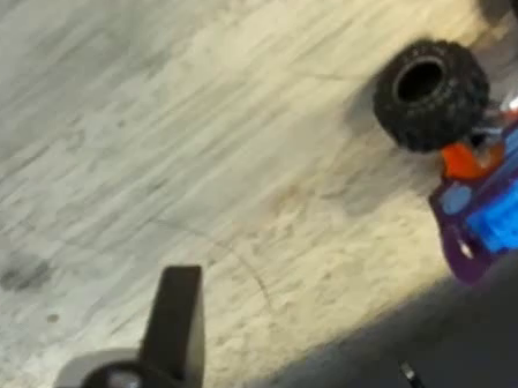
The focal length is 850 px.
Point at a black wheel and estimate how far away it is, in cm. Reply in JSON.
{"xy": [430, 99], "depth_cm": 20.7}
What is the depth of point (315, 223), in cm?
24.6
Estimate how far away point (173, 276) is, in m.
0.147
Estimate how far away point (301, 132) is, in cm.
22.1
